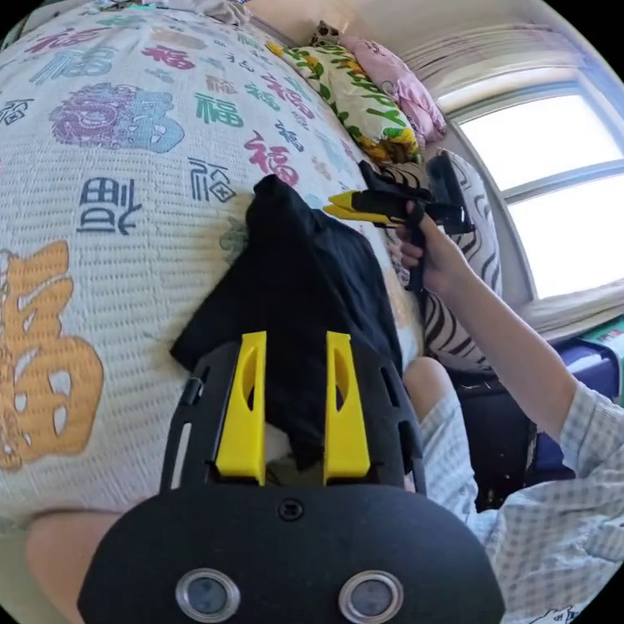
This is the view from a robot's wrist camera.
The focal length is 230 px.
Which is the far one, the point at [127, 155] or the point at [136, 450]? The point at [127, 155]
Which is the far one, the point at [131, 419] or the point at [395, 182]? The point at [395, 182]
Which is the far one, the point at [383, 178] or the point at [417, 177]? The point at [417, 177]
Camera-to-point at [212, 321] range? Roughly 22.9cm
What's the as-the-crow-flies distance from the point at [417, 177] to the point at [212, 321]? Roughly 139.9cm
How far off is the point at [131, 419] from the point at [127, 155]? Roughly 30.3cm
